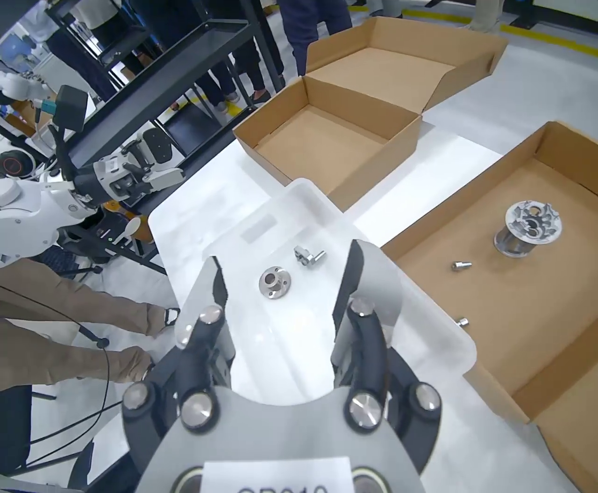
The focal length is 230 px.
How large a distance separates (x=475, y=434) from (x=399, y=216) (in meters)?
0.29

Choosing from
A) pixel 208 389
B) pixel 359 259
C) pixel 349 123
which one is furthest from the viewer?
pixel 349 123

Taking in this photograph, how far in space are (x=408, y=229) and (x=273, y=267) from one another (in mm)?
211

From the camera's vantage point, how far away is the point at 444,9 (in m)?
1.38

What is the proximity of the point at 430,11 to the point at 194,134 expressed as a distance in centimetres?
199.9

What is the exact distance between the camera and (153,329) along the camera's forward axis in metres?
1.10

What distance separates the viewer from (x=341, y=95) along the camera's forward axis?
0.46 m

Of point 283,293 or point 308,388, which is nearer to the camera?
point 308,388

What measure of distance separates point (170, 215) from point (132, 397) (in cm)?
58.2

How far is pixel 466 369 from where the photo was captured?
0.621 feet

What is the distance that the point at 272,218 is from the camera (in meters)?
0.37

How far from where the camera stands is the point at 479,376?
211 millimetres

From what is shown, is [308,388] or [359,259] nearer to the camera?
[359,259]

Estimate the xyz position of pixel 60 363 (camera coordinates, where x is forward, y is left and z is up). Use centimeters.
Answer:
(75.3, 85.7, -43.8)

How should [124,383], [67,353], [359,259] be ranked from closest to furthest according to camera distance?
1. [359,259]
2. [67,353]
3. [124,383]

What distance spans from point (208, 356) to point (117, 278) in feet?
6.42

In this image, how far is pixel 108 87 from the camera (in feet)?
5.64

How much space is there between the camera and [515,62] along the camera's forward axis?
3.832ft

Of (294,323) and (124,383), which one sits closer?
(294,323)

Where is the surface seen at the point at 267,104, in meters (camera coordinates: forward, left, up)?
(0.510, 0.064, 0.319)

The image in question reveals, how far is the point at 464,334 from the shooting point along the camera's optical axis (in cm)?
20.0

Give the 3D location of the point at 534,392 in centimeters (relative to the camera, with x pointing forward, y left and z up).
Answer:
(20.7, -24.6, -15.3)

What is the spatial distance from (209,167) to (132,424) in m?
0.62
